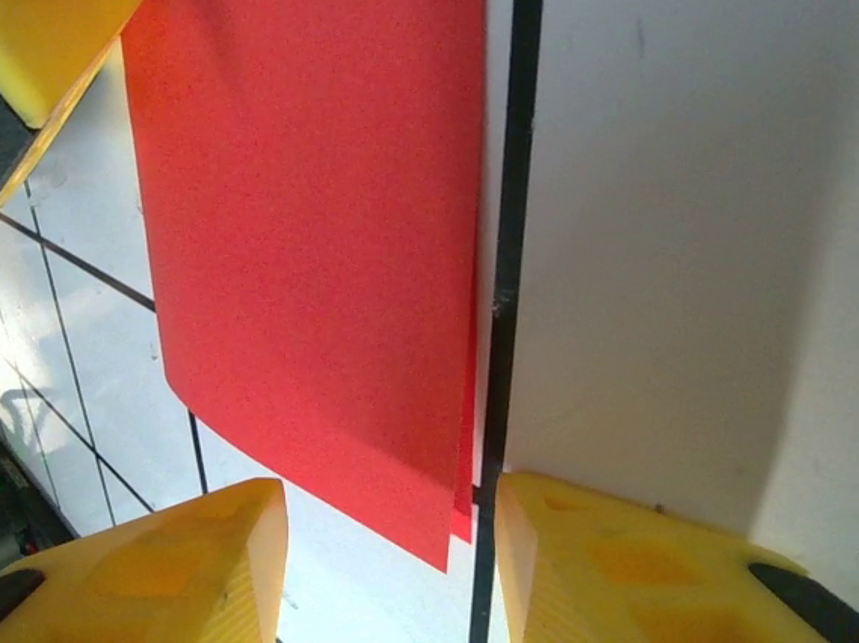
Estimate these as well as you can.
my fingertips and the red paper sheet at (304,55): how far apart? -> 7.3 cm, roughly.
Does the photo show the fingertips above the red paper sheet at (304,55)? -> No.
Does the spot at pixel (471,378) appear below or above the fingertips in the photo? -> The spot at pixel (471,378) appears above the fingertips in the photo.
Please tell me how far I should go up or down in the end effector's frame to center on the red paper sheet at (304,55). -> Move 6.3 cm up.
